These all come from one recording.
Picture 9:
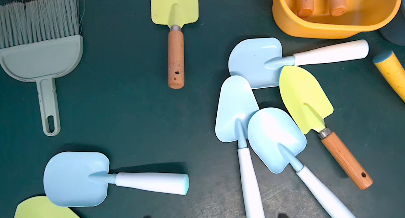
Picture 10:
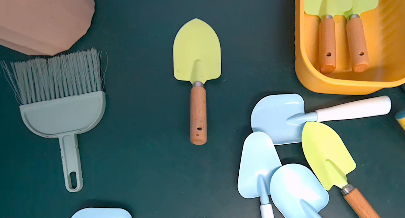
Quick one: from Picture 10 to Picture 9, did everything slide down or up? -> Up.
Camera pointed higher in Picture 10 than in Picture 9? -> Yes.
